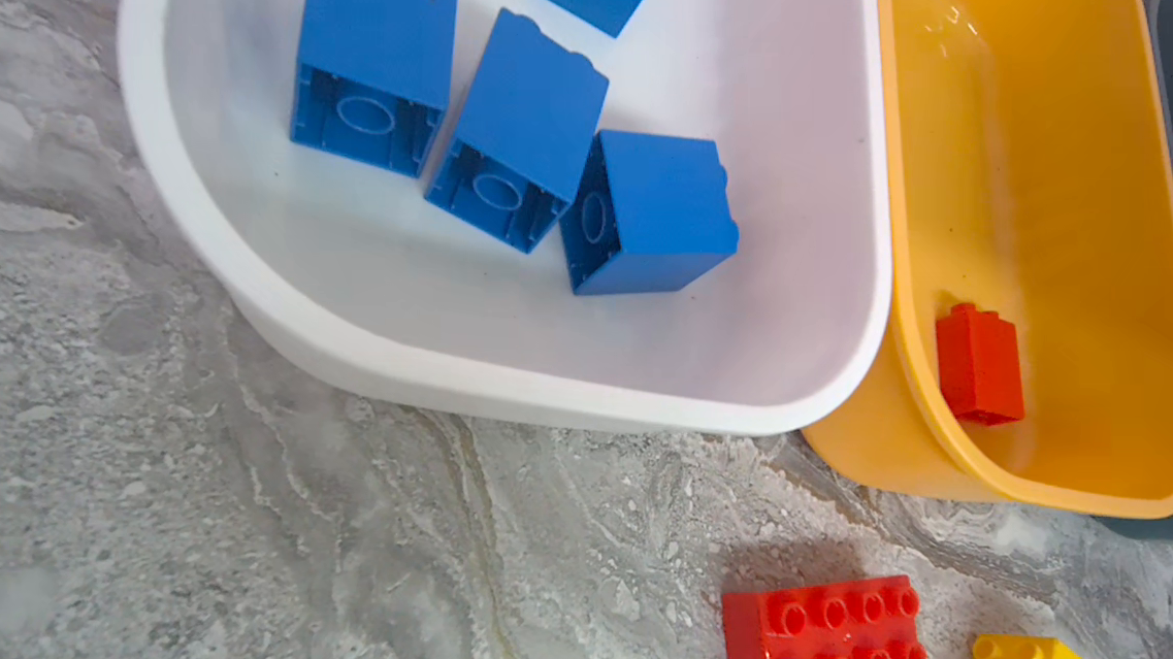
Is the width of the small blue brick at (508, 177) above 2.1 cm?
Yes.
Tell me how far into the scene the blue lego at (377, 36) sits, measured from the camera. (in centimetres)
15.5 cm.
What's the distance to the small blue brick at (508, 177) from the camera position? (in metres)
0.173 m.
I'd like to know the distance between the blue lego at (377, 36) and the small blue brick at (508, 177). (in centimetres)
3.9 cm.
